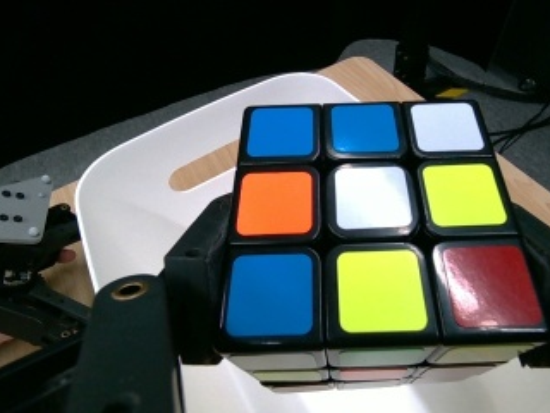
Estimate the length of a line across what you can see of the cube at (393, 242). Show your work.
Real size ~ 6.0 cm
Edge pixels: (224, 252), (519, 235)
Size in pixels = sqrt((519 - 224)**2 + (252 - 235)**2) = 295 px
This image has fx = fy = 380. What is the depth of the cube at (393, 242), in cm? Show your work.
Distance = focal length * real size / size in pixels = 380 * 6.0 / 295 = 7.7 cm
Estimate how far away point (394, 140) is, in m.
0.089
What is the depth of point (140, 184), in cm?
26.1
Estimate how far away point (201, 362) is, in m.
0.075
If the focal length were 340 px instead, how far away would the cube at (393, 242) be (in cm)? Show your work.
Distance = focal length * real size / size in pixels = 340 * 6.0 / 295 = 6.9 cm
